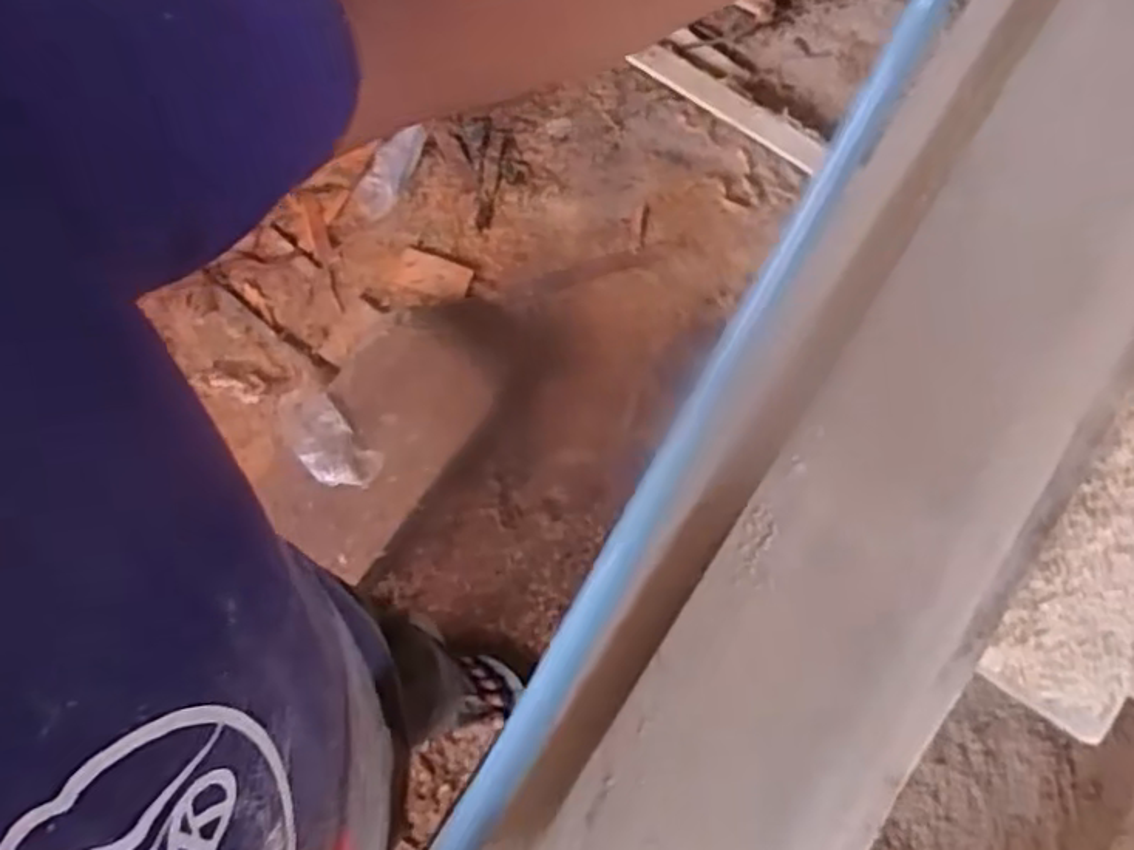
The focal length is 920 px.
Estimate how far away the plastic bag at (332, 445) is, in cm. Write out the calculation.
Endpoints: (299, 405), (368, 484)
Real size ≈ 15.9 cm
Apparent size = √((368 - 299)² + (484 - 405)²) = 105 px
Depth = focal length × real size / apparent size = 920 × 15.9 / 105 = 139.3 cm
